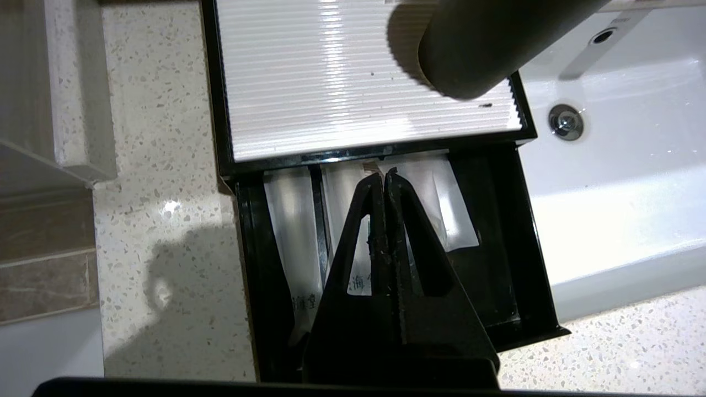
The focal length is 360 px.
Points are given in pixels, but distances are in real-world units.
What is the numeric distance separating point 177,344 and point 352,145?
182 millimetres

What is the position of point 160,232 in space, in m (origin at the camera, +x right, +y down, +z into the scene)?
(-0.140, 0.021, 0.259)

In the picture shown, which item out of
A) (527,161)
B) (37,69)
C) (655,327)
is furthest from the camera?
(527,161)

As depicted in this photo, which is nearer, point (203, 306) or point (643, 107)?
point (203, 306)

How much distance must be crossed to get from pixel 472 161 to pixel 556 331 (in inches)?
5.50

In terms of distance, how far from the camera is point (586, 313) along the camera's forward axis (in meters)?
0.32

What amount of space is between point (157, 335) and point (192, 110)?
6.65 inches

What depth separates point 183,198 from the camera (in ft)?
0.88

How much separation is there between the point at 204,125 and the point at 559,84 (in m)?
0.50

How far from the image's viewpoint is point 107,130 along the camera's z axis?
0.26 metres

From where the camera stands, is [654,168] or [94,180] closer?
[94,180]

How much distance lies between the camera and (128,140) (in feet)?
0.88

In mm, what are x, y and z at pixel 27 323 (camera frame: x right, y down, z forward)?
(-406, 149, 445)

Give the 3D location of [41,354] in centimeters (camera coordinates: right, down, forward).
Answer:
(-37.8, 18.3, 43.3)

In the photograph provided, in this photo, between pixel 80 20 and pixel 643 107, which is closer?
pixel 80 20

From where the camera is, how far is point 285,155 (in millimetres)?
218

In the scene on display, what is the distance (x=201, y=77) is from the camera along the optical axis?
0.29 metres

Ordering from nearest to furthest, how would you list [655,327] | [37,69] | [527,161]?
1. [37,69]
2. [655,327]
3. [527,161]

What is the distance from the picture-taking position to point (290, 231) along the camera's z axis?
24.8cm

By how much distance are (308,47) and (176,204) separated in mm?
148

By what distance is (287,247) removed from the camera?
24.6 centimetres

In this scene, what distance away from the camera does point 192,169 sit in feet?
0.89

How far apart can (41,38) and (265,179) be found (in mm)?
170
